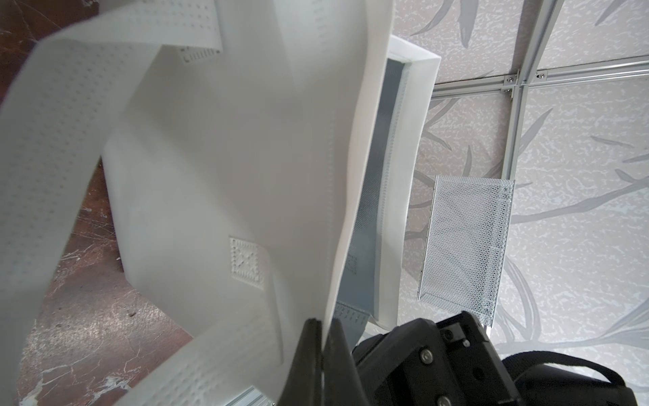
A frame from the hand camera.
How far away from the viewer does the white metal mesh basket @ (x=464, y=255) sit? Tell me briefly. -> About 66.6 cm from the camera.
